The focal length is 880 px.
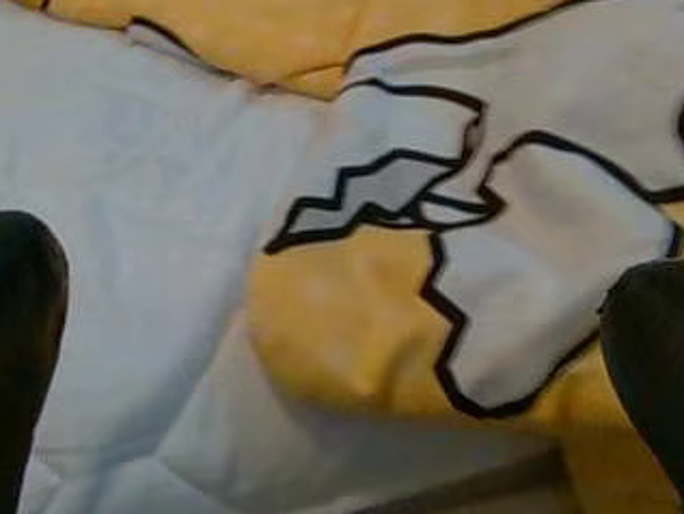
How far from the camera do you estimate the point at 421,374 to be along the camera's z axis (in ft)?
1.012

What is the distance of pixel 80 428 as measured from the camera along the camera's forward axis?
1.034 feet

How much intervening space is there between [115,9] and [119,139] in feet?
0.476

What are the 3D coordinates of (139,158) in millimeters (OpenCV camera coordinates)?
(-97, -47, 412)

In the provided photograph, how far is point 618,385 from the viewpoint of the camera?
10.6cm

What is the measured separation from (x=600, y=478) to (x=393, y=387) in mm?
97

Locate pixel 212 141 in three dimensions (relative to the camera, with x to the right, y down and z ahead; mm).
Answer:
(-64, -57, 426)

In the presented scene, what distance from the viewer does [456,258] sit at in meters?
0.324

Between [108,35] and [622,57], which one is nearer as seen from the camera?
[622,57]

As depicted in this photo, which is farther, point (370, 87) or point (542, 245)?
point (370, 87)

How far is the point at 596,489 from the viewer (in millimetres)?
355

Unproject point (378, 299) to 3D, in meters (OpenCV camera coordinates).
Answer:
(0.013, 0.015, 0.320)

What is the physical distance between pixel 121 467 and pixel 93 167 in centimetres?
15.2

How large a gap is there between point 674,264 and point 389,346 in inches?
8.52

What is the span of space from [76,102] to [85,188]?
86 mm

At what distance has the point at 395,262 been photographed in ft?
1.084

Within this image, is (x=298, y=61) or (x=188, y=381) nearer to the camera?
(x=188, y=381)

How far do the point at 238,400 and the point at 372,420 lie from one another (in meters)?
0.051

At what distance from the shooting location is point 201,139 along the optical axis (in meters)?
0.425

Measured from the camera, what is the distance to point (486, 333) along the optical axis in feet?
0.991

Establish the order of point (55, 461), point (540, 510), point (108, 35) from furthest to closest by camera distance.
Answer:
point (108, 35) > point (540, 510) > point (55, 461)

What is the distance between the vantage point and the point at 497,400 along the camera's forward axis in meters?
0.301

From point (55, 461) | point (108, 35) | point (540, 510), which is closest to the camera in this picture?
point (55, 461)
